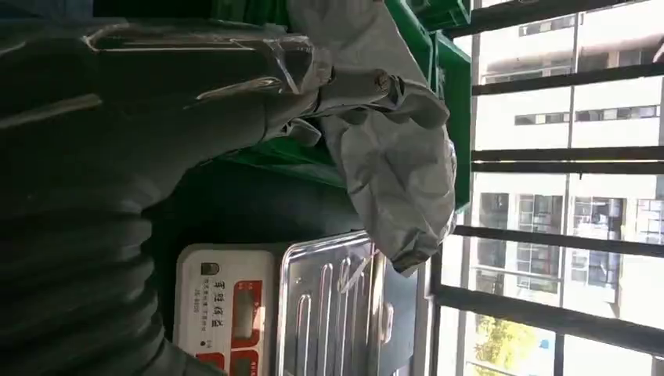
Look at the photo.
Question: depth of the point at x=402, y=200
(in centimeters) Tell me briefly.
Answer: Looking through the camera, the point at x=402, y=200 is about 29.0 cm away.

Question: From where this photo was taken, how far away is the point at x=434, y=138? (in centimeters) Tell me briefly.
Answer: The point at x=434, y=138 appears at a camera distance of 28.5 cm.

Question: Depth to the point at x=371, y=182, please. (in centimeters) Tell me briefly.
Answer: In camera coordinates, the point at x=371, y=182 has a depth of 28.7 cm.

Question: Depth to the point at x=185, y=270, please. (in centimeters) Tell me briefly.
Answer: The range from the camera to the point at x=185, y=270 is 30.5 cm.

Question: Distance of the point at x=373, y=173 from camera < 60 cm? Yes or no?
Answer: Yes

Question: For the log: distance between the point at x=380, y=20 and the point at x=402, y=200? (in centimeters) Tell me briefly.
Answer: Between the point at x=380, y=20 and the point at x=402, y=200, the distance is 14.3 cm.

